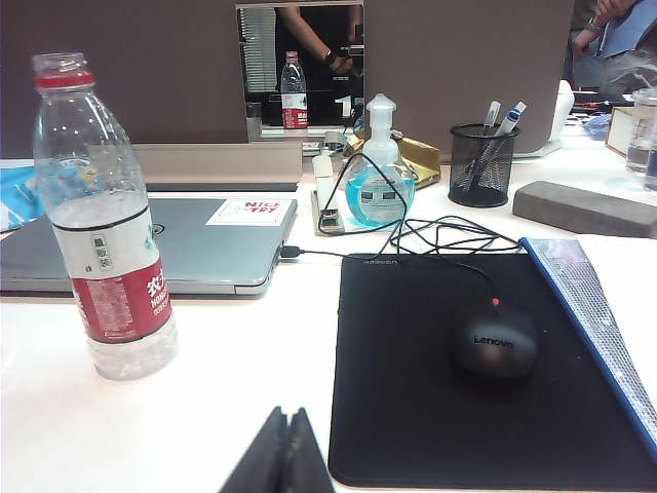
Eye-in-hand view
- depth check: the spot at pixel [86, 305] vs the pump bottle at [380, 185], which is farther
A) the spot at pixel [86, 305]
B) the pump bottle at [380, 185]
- B
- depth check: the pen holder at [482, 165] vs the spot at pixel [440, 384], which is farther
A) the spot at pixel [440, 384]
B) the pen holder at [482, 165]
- B
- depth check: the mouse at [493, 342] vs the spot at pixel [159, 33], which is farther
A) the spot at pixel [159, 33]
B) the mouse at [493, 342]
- A
